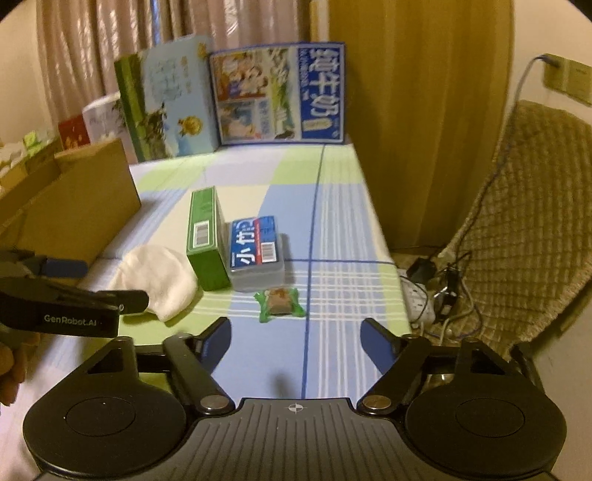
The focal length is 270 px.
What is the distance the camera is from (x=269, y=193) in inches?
16.39

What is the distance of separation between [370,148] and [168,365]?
0.696m

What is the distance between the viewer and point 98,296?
0.148m

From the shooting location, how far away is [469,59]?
1.510 feet

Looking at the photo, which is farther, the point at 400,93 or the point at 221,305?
the point at 400,93

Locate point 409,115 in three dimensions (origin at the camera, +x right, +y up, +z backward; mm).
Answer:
(286, 351, -588)

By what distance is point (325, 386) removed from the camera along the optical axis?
19.7 cm

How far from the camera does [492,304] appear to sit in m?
0.559

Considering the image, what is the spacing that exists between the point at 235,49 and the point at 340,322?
1.769 feet

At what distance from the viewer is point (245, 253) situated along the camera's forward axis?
0.891 feet

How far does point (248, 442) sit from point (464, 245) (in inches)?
31.82

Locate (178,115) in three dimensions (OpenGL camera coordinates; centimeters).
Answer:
(-24.6, 30.0, -49.9)

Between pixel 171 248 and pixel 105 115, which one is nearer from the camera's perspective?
pixel 171 248

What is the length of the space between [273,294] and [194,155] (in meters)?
0.456

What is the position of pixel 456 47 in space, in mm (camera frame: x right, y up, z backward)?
(397, 512, -446)

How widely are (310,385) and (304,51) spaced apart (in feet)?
1.793

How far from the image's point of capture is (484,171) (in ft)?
2.196

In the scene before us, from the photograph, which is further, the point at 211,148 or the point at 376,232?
the point at 211,148

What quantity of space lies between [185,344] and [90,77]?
1.869 meters

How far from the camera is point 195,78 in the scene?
17.55 inches

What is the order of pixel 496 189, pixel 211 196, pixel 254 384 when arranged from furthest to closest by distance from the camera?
pixel 496 189 → pixel 211 196 → pixel 254 384

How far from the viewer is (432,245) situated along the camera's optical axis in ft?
2.830

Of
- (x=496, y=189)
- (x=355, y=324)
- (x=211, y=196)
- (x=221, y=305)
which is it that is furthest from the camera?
(x=496, y=189)
